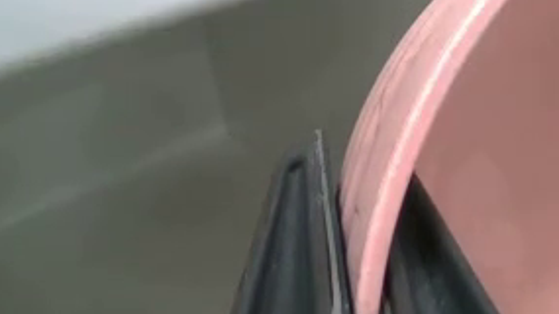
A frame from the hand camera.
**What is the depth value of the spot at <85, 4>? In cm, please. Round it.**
About 15 cm.

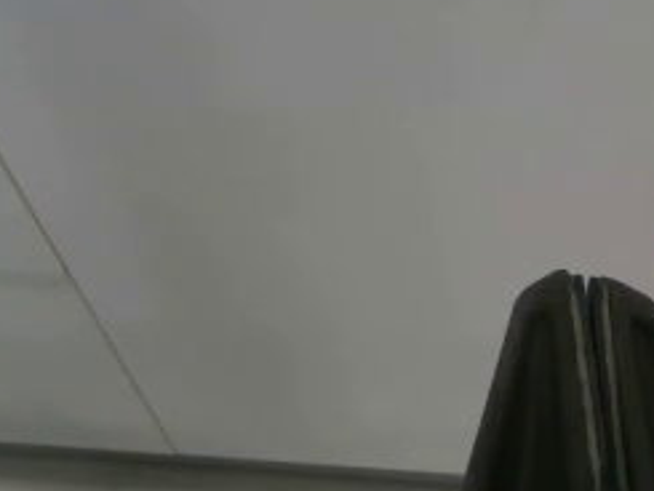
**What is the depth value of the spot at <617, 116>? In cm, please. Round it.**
About 42 cm.

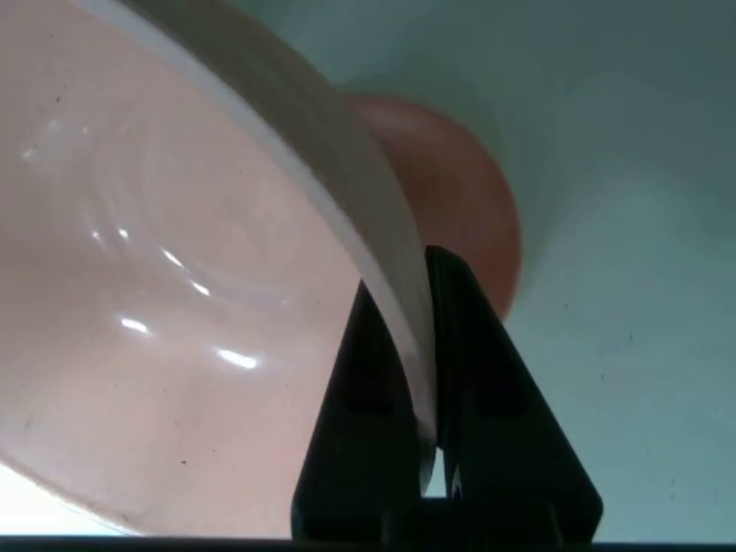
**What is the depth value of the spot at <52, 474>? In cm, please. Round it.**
About 15 cm.

